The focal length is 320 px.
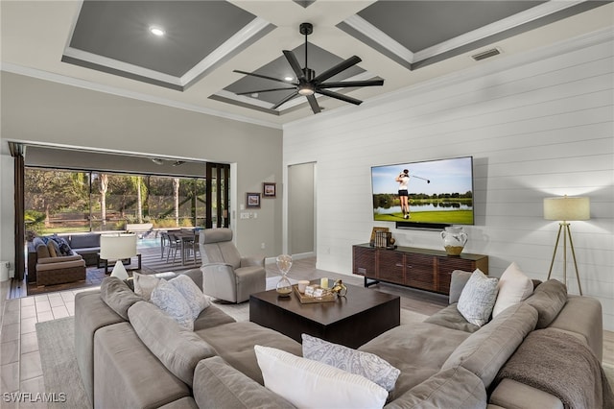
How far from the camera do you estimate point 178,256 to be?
8.46 m

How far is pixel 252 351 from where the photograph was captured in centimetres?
196

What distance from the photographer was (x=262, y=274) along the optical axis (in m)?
4.40

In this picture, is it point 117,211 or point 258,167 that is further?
point 117,211

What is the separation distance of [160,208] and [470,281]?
1023 centimetres

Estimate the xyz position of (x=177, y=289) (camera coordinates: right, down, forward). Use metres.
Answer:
(-1.01, 0.67, 2.51)

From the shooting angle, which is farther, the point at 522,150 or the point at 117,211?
the point at 117,211

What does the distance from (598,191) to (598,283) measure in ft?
3.25

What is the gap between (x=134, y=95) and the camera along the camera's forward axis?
5.26 m

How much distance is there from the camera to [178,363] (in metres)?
1.28

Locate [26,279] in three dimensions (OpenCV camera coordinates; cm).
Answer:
(-466, 125, 532)

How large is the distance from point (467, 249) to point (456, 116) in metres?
1.88

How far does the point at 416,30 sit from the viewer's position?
12.2ft

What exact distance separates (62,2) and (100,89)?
223 centimetres

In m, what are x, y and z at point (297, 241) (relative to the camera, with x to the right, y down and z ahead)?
(-0.23, 0.92, 7.94)

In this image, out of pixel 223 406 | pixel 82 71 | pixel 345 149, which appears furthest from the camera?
pixel 345 149

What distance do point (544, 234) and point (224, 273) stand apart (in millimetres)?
3927

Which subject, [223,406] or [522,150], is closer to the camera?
[223,406]

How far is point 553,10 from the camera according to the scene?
128 inches

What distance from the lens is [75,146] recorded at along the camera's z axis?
190 inches

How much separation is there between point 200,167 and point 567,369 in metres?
10.3

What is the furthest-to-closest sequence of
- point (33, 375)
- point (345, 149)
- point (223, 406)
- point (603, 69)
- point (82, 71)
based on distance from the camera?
1. point (345, 149)
2. point (82, 71)
3. point (603, 69)
4. point (33, 375)
5. point (223, 406)

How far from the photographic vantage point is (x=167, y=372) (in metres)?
1.30
